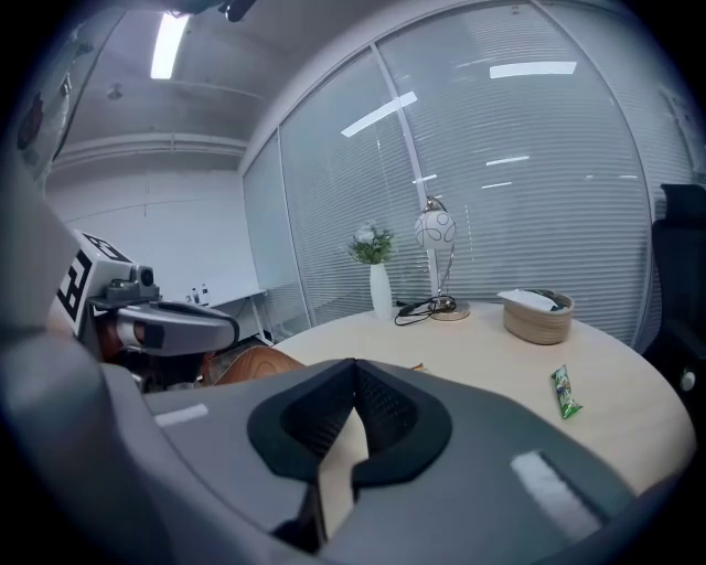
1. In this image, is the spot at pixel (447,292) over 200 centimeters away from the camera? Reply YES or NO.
NO
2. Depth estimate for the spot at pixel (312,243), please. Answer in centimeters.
It's about 121.0 centimeters away.
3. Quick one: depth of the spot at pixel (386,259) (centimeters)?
The camera is 59.8 centimeters from the spot at pixel (386,259).
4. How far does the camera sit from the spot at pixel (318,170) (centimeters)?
Approximately 102.6 centimeters.
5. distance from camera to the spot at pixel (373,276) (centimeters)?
58.8 centimeters.
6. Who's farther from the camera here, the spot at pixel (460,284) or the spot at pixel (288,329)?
The spot at pixel (288,329) is farther.
